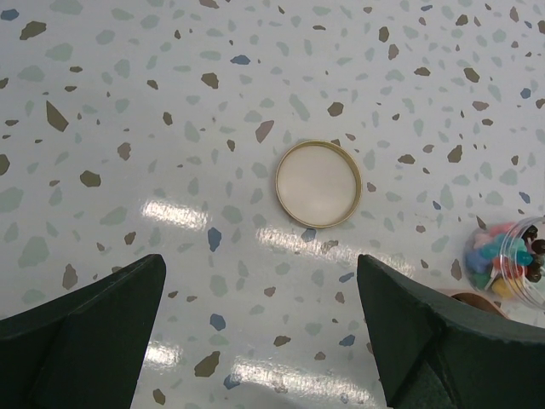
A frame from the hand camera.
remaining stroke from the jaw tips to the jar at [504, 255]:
8.4 cm.
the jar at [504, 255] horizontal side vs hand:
Right.
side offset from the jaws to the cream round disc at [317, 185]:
Right by 4.8 cm.
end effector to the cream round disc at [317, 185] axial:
15.3 cm.
